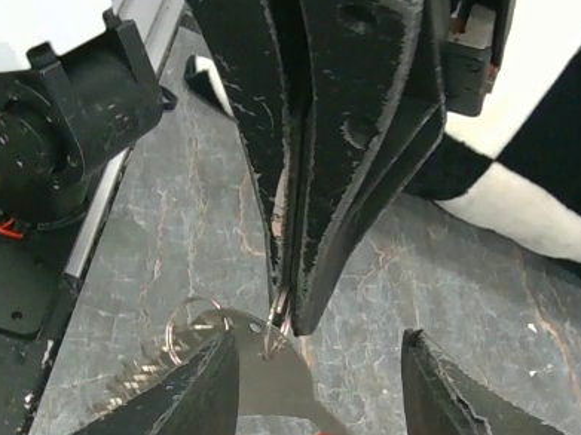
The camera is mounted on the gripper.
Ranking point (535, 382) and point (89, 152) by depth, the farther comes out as point (535, 382).
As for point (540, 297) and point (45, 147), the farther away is point (540, 297).
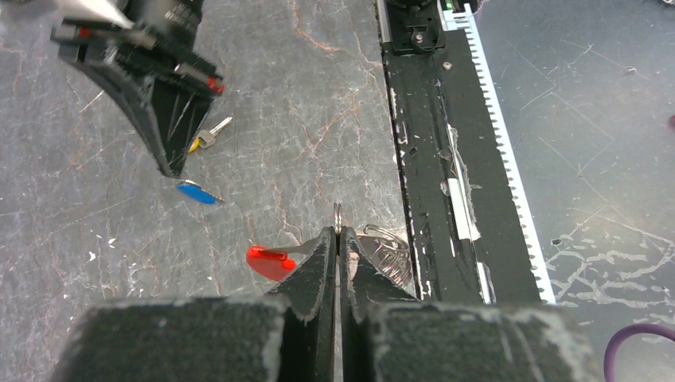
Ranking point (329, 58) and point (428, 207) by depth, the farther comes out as point (329, 58).
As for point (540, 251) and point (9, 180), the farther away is point (9, 180).
